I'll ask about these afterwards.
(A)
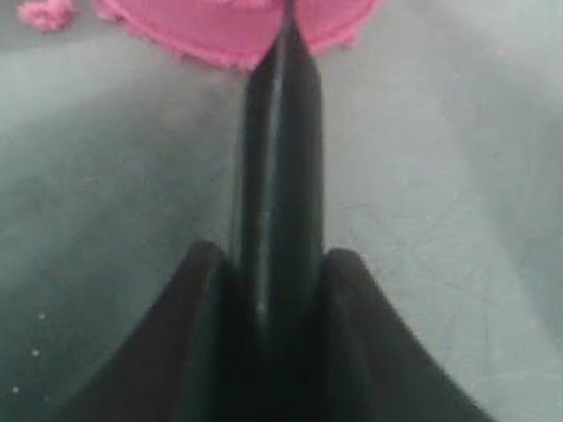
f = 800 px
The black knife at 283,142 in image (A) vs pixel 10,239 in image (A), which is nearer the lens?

The black knife at 283,142 in image (A)

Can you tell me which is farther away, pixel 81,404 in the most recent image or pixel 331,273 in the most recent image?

Pixel 331,273 in the most recent image

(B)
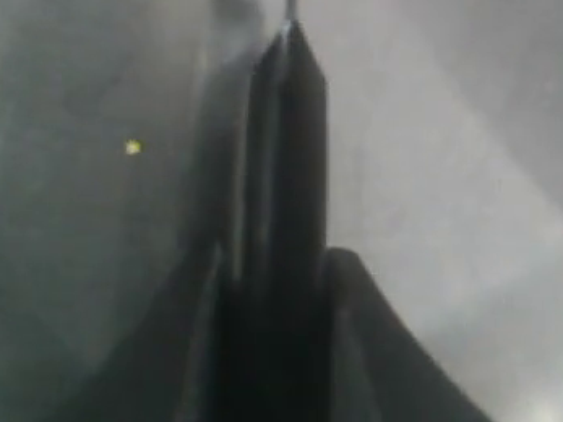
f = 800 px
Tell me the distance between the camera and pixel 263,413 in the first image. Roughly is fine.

110 millimetres

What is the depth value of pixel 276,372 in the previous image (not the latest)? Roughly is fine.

111 millimetres

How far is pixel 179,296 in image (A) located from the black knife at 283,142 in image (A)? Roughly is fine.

27 millimetres

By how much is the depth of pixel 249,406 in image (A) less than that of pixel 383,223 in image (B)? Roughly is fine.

23 millimetres

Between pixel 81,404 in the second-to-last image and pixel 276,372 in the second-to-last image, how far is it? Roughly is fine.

35 millimetres

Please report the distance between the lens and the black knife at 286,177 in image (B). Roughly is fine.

113 millimetres

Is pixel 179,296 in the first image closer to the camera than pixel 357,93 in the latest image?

Yes

